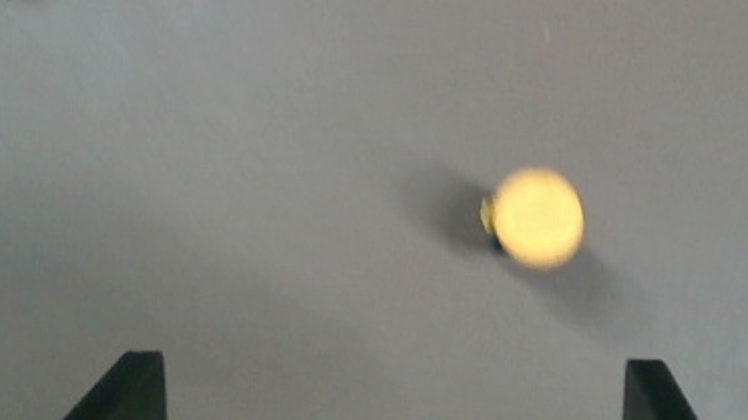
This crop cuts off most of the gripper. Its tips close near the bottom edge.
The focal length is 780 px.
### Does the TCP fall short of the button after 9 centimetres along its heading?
yes

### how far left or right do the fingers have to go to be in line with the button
5.0 centimetres right

